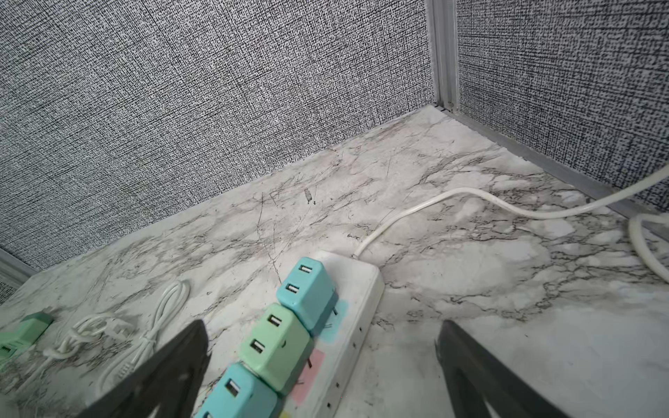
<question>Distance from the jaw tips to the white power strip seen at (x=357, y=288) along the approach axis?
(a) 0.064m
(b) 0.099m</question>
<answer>b</answer>
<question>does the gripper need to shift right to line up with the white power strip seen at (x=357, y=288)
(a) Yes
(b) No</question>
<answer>a</answer>
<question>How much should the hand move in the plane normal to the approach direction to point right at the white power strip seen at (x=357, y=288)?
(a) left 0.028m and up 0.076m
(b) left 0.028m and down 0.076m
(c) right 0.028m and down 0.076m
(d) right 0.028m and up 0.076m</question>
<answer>c</answer>
